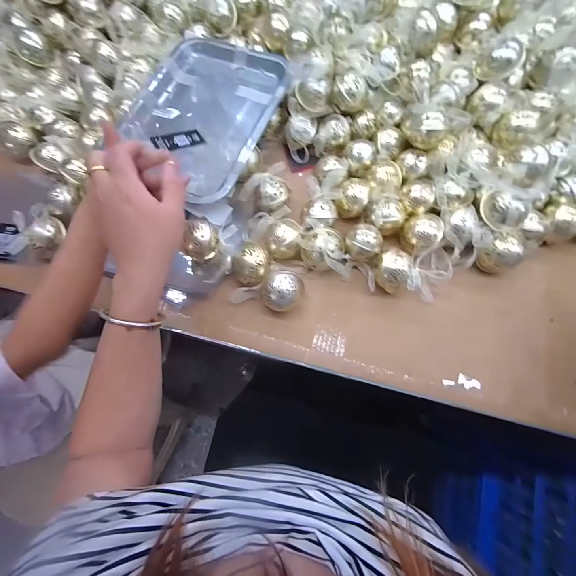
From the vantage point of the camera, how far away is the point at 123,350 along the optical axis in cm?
27.3

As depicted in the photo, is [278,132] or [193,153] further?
[278,132]

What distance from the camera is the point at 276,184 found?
414 mm

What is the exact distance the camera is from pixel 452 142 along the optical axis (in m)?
0.45

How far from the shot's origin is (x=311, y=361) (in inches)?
14.90

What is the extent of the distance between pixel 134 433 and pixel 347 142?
0.50 meters

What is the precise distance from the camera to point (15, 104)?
482mm

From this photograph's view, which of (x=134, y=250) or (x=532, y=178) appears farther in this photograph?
(x=532, y=178)

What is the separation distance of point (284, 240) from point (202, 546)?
1.040 ft

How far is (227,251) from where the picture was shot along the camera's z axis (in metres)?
0.41

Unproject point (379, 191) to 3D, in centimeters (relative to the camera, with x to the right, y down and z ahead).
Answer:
(13.5, -14.4, 42.4)

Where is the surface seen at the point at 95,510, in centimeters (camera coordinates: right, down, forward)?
(-15.2, 17.5, 21.5)

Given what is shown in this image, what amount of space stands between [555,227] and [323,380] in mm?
488

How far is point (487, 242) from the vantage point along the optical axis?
39.1 cm

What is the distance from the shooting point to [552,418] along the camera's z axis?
13.71 inches

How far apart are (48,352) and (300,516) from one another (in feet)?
1.04

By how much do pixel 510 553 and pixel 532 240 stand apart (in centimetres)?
63.5

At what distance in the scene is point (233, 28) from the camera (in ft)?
1.77

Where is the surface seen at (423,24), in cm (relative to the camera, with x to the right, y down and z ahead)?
(19.4, -38.0, 41.6)

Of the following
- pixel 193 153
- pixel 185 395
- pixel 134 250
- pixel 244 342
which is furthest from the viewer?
pixel 185 395

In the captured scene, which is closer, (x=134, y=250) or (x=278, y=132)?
(x=134, y=250)

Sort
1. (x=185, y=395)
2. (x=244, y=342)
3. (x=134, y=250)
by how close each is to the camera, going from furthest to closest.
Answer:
(x=185, y=395)
(x=244, y=342)
(x=134, y=250)

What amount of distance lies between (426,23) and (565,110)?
9.40 inches
